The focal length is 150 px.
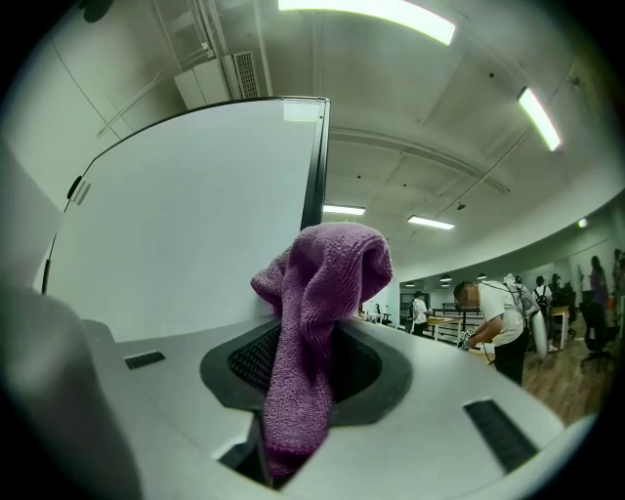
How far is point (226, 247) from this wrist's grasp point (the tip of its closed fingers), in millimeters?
95

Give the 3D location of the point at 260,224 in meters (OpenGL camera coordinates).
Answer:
(-0.049, 0.022, -0.143)

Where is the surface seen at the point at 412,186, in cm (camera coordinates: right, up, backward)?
(213.8, 123.9, -258.8)

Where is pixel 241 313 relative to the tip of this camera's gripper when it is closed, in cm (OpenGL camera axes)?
(-5.7, -1.1, -1.9)

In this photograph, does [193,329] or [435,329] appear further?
[435,329]

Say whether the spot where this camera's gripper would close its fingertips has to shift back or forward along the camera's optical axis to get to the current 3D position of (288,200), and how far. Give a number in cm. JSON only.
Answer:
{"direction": "forward", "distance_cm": 4.6}

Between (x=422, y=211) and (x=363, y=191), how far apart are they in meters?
1.74

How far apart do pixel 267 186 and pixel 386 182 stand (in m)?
3.23

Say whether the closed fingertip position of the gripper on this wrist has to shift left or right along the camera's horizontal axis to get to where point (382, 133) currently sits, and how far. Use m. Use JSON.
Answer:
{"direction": "right", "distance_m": 1.000}

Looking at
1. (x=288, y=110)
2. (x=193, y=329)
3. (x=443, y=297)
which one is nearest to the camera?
(x=193, y=329)

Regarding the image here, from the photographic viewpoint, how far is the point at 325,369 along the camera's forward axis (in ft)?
0.26

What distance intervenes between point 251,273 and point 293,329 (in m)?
0.07

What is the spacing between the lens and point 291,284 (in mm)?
96

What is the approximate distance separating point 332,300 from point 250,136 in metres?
0.26

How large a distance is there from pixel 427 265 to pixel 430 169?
3124 millimetres

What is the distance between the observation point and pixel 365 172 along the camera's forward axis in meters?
2.56

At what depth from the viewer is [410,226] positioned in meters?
3.93

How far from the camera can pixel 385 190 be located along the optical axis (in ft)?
9.60

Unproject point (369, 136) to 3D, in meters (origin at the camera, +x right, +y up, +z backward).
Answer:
(0.806, 1.470, -1.640)

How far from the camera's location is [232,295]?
13.0 centimetres

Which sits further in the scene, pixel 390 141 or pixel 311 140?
pixel 390 141

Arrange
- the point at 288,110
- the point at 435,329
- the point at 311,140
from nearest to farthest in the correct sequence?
the point at 311,140 < the point at 288,110 < the point at 435,329

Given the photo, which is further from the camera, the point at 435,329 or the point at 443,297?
the point at 443,297

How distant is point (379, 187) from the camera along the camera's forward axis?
2891mm

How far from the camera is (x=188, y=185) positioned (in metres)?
0.16

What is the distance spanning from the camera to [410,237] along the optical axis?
14.442 ft

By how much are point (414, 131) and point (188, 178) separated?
2524 mm
